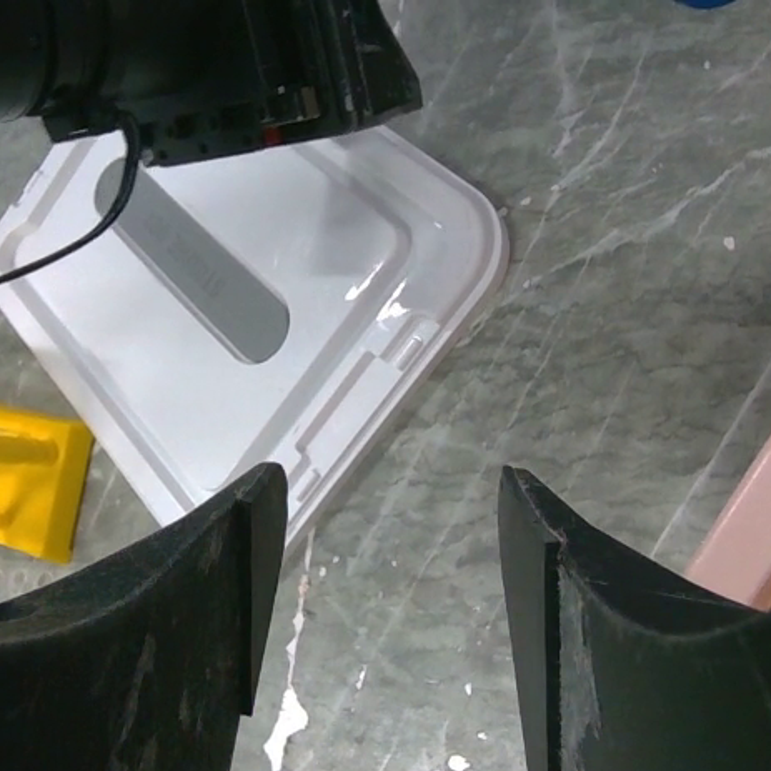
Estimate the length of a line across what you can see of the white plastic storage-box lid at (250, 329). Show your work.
Real size: about 23.0 cm
Endpoints: (105, 449), (446, 170)
Apparent size = sqrt((446 - 105)^2 + (449 - 170)^2) = 441 px
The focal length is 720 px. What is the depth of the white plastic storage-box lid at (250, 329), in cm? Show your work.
Distance from the camera = focal length * real size / apparent size = 720 * 23.0 / 441 = 37.6 cm
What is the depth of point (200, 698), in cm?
9.3
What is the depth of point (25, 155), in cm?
46.6
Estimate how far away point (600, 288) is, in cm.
28.9
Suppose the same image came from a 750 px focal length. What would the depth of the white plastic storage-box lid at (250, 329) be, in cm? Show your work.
Distance from the camera = focal length * real size / apparent size = 750 * 23.0 / 441 = 39.1 cm
